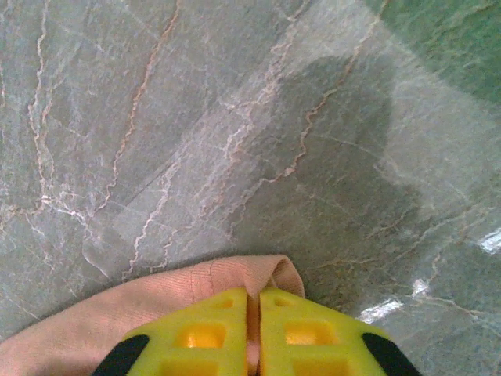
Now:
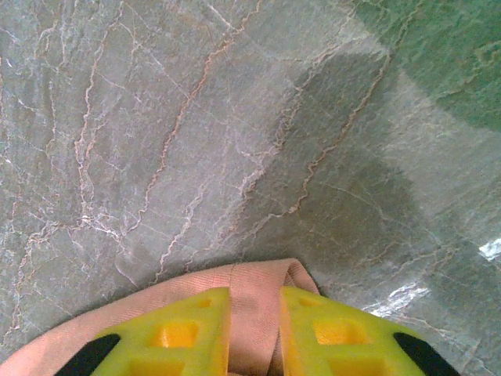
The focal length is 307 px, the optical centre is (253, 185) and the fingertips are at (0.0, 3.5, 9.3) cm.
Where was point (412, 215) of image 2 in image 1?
[434, 170]
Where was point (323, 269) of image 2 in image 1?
[328, 243]
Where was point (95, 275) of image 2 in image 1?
[61, 267]
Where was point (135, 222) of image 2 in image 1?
[103, 199]
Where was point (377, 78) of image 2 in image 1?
out of view
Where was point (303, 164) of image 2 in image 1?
[299, 114]
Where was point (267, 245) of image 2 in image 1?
[259, 218]
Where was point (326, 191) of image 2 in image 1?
[328, 146]
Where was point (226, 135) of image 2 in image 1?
[206, 84]
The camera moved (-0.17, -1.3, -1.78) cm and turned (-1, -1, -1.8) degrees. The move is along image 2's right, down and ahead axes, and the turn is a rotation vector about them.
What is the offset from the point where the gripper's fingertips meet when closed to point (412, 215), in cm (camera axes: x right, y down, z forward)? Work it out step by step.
Same point in image 1: (434, 170)
Lens distortion: small
With the camera's turn undone = (434, 170) rotated by (1, 1, 1.8) degrees = (442, 170)
Parallax in y = 170 − 215 = -45 px
Pixels from centre = 170 − 185 = -15 px
Depth = (focal length × move down − pixels from centre × move ahead) / parallax = (307 × (-1.3) − (-15) × (-1.78)) / (-45) = (-399.1 − 26.7) / (-45) = -425.8 / (-45) = 9.5 cm
Right of the camera = (x − centre x) × depth / focal length = (412 − 253) × 9.5 / 307 = 4.9 cm
Down from the camera = (y − centre y) × depth / focal length = (215 − 185) × 9.5 / 307 = 0.9 cm
From the fingertips = (right, down, depth) − fingertips = (4.9, 0.9, 9.5) − (0.0, 3.5, 9.3) = (4.9, -2.6, 0.2) cm
Between the fingers? no
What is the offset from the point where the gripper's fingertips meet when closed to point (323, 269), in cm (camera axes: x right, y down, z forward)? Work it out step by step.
Same point in image 1: (328, 243)
Lens distortion: small
With the camera's turn undone = (328, 243) rotated by (1, 1, 1.8) degrees = (332, 240)
Parallax in y = 240 − 269 = -29 px
Pixels from centre = 240 − 185 = 55 px
Depth = (focal length × move down − pixels from centre × move ahead) / parallax = (307 × (-1.3) − 55 × (-1.78)) / (-29) = (-399.1 − (-97.9)) / (-29) = -301.2 / (-29) = 10.4 cm
Right of the camera = (x − centre x) × depth / focal length = (323 − 253) × 10.4 / 307 = 2.4 cm
Down from the camera = (y − centre y) × depth / focal length = (269 − 185) × 10.4 / 307 = 2.8 cm
From the fingertips = (right, down, depth) − fingertips = (2.4, 2.8, 10.4) − (0.0, 3.5, 9.3) = (2.4, -0.7, 1.1) cm
Between the fingers? maybe
